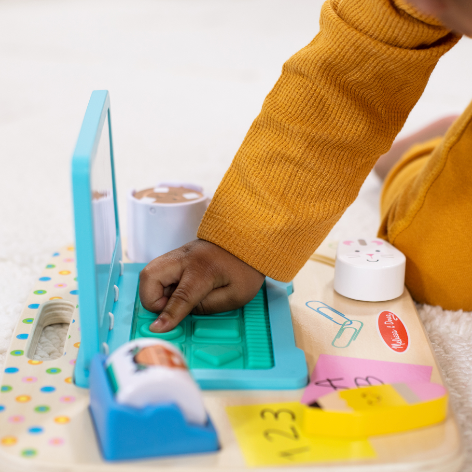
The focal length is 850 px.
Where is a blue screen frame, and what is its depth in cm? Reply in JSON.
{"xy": [86, 240], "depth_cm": 47.0}
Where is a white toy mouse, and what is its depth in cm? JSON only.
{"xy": [369, 270], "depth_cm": 62.5}
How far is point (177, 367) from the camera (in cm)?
45.0
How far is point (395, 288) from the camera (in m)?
0.635
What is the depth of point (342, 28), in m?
0.576
